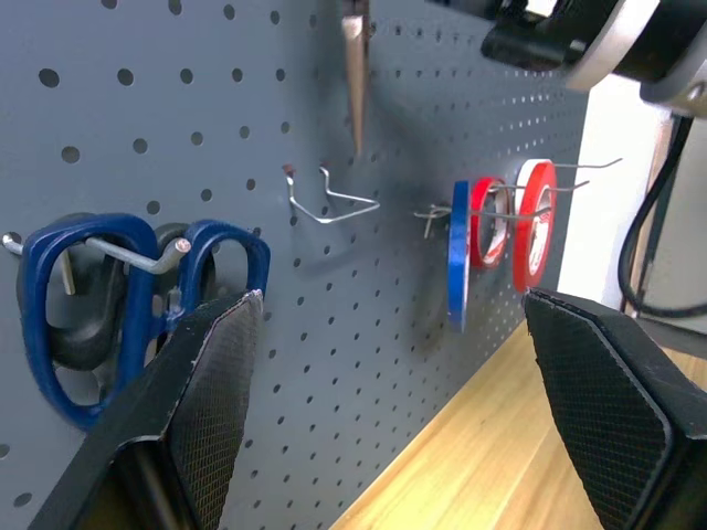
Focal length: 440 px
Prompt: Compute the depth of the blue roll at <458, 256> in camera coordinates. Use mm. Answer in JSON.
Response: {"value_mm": 300}

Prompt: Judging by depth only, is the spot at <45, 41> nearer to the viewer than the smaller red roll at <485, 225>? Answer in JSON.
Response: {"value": true}

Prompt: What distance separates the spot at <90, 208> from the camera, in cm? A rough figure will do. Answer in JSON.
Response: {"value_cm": 15}

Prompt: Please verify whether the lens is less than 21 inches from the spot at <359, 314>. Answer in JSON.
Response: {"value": true}

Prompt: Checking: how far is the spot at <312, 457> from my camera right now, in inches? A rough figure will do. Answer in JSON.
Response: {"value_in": 12}

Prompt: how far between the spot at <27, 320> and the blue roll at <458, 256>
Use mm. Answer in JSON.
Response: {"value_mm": 244}

